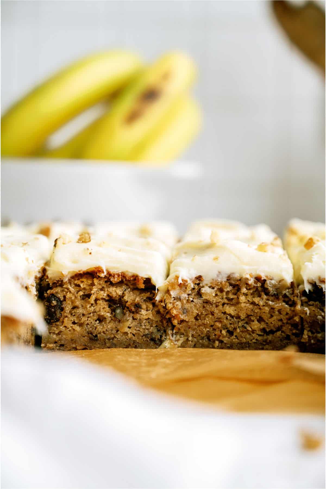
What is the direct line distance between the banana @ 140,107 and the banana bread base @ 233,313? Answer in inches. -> 10.8 in
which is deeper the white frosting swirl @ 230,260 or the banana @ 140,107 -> The banana
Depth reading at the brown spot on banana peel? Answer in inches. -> 21.2 in
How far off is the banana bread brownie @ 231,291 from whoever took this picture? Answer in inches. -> 11.6 in
